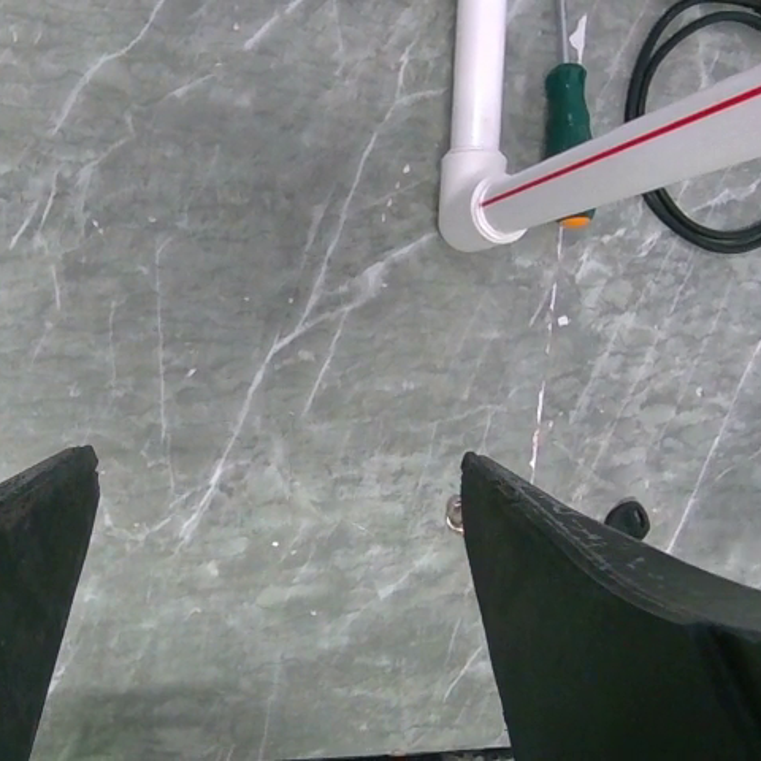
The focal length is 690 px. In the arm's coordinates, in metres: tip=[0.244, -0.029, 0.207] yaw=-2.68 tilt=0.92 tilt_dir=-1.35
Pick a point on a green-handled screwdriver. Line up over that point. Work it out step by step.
Green-handled screwdriver: pixel (565, 83)
Spot straight below the gripper: (172, 416)
Offset right in the picture: about 0.204 m
Offset up in the picture: about 0.182 m
Picture right, in the arm's axes = (cos(yaw), sin(yaw)) = (cos(-2.68), sin(-2.68)) = (-0.895, -0.445)
Picture up, in the arm's axes = (-sin(yaw), cos(yaw)) = (0.445, -0.895)
Move = offset right * picture right + offset up * picture up = 0.204 * (-0.895, -0.445) + 0.182 * (0.445, -0.895) = (-0.102, -0.254) m
Goal = tip + move = (0.244, -0.029) + (-0.102, -0.254) = (0.142, -0.283) m
Distance to move = sqrt((-0.102)^2 + (-0.254)^2) = 0.274 m
Lined up before the move (within 0.02 m)? 0.274 >= 0.02, so no
